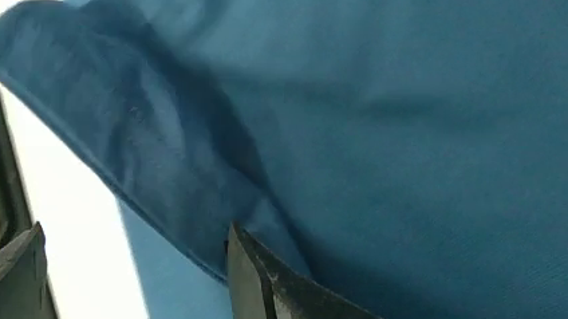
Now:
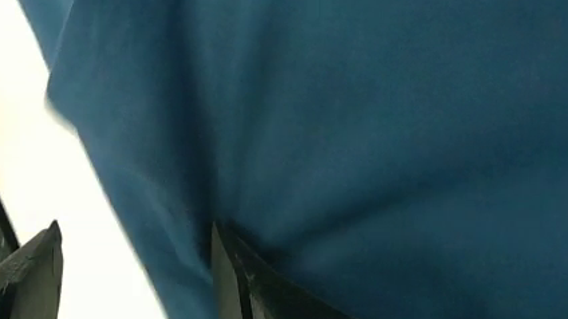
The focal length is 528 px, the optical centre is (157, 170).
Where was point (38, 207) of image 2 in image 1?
[60, 229]
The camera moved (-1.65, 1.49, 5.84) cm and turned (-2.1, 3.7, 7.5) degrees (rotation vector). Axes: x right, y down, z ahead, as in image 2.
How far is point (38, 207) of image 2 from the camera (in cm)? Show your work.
In image 1: (60, 229)
Lens distortion: small
Corrected for the turn = (60, 229) rotated by (2.1, -3.7, -7.5) degrees = (32, 225)
Parallax in y = 225 - 207 = 18 px
Pixels from centre = 225 - 170 = 55 px
Depth = (focal length * move down - pixels from centre * move ahead) / parallax = (528 * 1.49 - 55 * 5.84) / 18 = (786.72 - 321.2) / 18 = 465.52 / 18 = 25.9 cm
